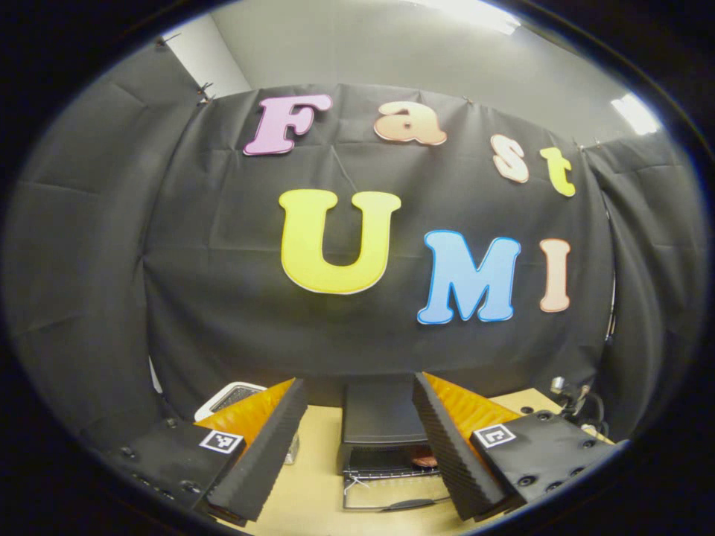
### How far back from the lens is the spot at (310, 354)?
It's about 646 mm away.

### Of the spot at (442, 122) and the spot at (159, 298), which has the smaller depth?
The spot at (159, 298) is closer.

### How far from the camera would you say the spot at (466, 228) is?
It's about 704 mm away.

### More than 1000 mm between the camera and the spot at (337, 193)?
no

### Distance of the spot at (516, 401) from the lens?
Depth: 607 mm.

